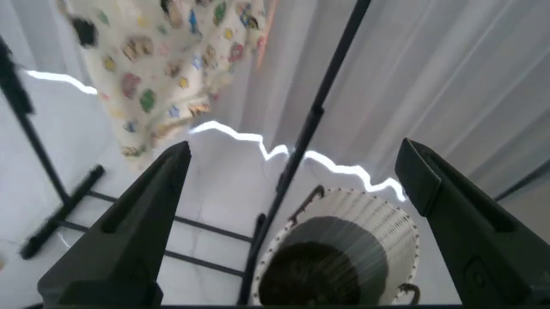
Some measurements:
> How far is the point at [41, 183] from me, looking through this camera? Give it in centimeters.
I'd say 107.5 cm.
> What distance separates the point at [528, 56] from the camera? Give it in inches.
40.0 in, roughly.
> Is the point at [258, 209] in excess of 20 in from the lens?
yes
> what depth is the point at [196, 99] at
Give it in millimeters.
Depth: 603 mm.
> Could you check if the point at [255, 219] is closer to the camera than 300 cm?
yes
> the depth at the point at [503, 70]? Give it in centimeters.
The camera is 106.3 cm from the point at [503, 70].
